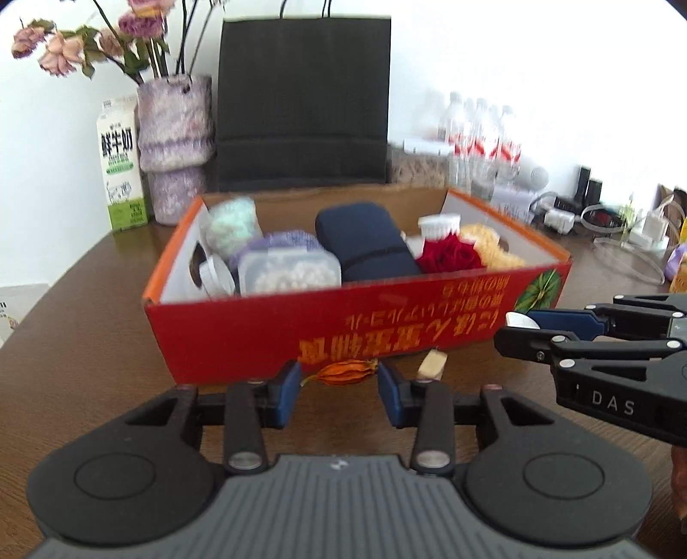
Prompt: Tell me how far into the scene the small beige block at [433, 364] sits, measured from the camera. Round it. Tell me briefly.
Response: The camera is 18 centimetres from the small beige block at [433, 364].

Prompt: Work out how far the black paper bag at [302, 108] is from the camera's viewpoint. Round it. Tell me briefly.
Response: Roughly 42 centimetres from the viewpoint.

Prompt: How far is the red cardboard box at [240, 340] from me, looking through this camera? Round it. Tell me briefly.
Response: 18 centimetres or so.

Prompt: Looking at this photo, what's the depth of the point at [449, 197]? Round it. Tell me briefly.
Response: It's roughly 42 centimetres from the lens.

